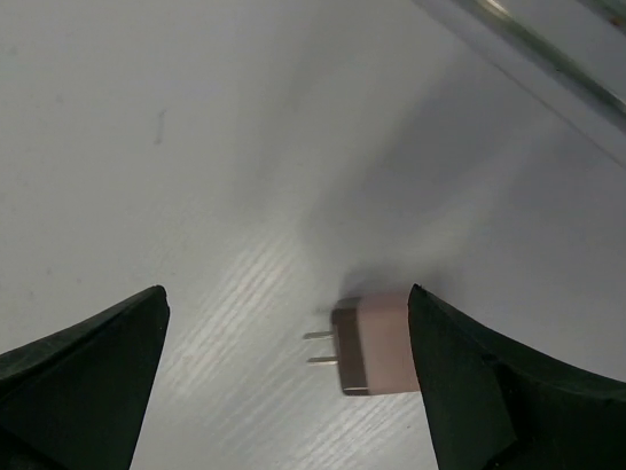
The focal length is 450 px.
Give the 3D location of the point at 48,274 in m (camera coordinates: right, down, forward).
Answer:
(-0.160, 0.024, 0.266)

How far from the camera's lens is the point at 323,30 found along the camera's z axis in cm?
21.8

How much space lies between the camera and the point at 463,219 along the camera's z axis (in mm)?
212

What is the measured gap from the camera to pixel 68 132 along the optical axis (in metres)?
0.253

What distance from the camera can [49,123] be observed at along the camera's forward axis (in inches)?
10.05

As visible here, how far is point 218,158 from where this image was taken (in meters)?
0.235

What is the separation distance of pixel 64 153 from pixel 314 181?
148 mm

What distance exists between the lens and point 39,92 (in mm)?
255

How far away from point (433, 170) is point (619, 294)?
0.098 meters

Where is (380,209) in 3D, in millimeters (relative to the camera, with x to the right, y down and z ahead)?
(32, -12, 220)

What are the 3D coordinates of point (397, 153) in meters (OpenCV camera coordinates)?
(0.040, -0.039, 0.216)

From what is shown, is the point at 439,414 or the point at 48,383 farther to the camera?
the point at 439,414

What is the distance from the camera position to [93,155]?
0.824 ft

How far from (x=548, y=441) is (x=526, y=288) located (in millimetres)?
156

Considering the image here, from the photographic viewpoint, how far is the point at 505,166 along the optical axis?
20.6cm

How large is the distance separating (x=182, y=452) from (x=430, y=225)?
0.191 metres

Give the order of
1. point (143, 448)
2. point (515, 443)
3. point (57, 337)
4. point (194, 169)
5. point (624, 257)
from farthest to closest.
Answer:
point (143, 448) → point (194, 169) → point (624, 257) → point (57, 337) → point (515, 443)

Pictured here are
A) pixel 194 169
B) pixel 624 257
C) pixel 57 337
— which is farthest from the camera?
pixel 194 169

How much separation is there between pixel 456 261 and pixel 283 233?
86 mm

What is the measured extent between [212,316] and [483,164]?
15.8 centimetres

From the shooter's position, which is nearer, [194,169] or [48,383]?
[48,383]

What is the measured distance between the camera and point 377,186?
0.719ft

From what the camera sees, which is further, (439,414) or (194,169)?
(194,169)
